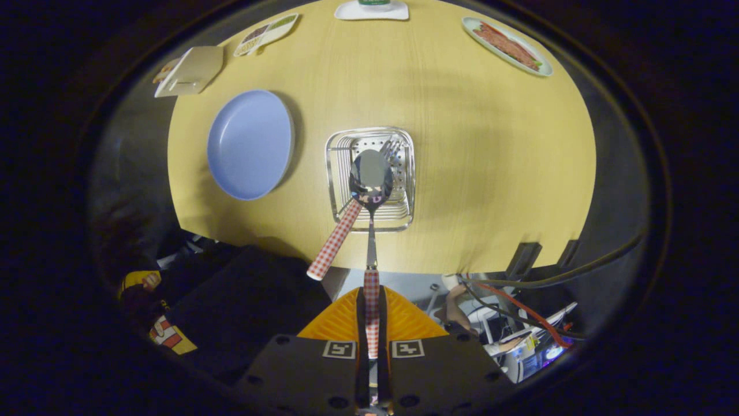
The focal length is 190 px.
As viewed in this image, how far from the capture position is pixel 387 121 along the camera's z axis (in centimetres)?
22.6

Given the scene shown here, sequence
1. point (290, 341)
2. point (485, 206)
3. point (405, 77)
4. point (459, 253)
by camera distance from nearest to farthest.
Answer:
point (290, 341) < point (405, 77) < point (485, 206) < point (459, 253)

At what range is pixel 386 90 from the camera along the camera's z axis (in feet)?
0.679

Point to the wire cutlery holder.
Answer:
(402,175)

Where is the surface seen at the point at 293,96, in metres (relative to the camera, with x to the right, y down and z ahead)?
(-0.126, -0.215, 0.222)

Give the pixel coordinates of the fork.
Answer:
(340, 231)

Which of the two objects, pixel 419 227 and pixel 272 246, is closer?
pixel 419 227

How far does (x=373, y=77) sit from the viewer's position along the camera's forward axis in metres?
0.200

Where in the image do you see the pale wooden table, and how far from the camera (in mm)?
(491, 162), 224 mm

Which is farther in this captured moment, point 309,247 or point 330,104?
point 309,247

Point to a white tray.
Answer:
(372, 10)

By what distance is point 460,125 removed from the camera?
0.212 m

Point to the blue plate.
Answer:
(250,144)

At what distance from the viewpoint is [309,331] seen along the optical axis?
7.7cm

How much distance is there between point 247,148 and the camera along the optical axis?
0.257 metres

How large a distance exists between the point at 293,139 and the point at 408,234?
237 mm

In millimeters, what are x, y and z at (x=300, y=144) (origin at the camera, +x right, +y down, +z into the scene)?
(-111, -124, 255)

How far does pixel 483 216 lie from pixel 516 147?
138 millimetres

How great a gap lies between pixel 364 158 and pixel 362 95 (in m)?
0.138

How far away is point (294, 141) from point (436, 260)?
0.312 meters

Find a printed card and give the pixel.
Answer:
(265, 33)

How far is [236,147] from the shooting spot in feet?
0.841

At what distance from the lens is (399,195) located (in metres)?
0.260
